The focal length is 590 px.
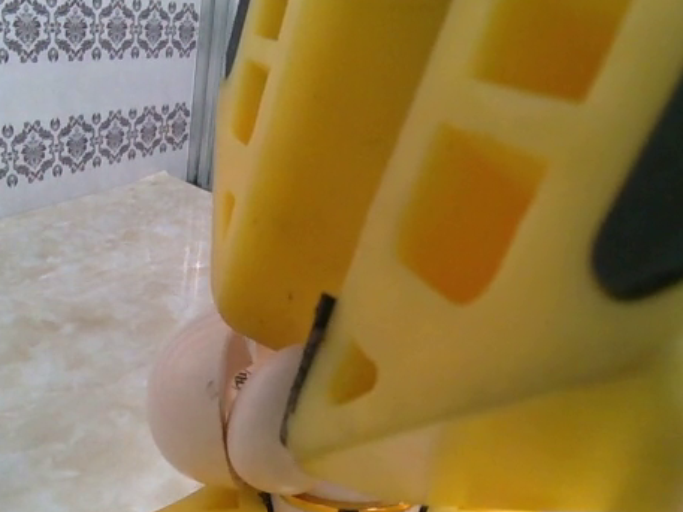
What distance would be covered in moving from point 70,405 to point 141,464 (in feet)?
0.264

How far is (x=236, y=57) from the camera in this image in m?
0.083

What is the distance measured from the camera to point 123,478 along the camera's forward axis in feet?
1.250

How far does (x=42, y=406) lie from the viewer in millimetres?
423

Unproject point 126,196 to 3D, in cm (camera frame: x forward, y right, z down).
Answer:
(78.1, -28.4, -7.8)

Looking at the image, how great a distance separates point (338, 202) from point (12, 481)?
1.270 ft

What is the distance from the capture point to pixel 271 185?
0.228 feet

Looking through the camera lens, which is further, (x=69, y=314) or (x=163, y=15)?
(x=163, y=15)

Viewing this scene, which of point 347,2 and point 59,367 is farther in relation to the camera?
point 59,367

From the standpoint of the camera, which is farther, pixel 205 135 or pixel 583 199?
pixel 205 135

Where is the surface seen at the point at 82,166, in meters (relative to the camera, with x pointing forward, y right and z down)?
(0.740, -0.323, -0.112)

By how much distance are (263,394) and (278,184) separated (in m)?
0.024

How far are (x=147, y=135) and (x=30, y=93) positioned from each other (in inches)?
7.51

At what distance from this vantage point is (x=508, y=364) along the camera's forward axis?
3.3cm

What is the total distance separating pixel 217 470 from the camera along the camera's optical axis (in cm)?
7.0

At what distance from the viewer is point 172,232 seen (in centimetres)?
71.8

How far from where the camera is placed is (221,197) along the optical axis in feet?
0.258
